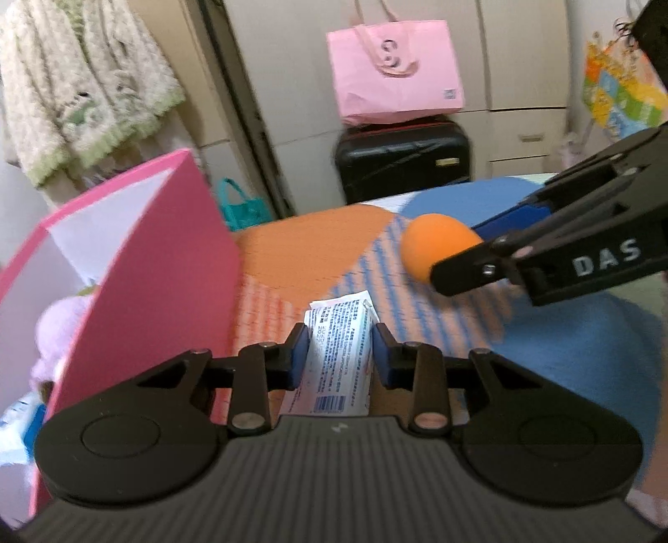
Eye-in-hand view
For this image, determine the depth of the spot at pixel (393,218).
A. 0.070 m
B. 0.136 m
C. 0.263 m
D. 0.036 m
C
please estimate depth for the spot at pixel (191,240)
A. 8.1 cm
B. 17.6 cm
B
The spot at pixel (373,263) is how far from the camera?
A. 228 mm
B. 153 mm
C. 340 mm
A
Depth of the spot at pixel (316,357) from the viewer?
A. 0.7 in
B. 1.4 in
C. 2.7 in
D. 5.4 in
D
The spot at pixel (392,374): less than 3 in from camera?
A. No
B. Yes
A
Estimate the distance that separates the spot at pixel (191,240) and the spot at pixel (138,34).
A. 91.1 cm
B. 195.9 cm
A
